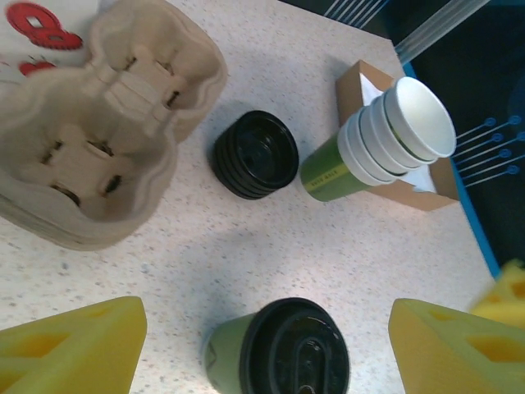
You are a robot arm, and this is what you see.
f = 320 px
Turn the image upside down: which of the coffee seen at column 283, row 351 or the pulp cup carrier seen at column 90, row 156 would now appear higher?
The coffee.
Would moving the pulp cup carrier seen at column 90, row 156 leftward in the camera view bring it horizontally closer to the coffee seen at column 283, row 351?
No.
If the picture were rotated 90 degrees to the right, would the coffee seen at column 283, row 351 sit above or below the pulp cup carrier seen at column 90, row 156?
Below.
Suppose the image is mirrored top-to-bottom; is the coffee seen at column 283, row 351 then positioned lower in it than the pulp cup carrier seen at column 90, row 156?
No.
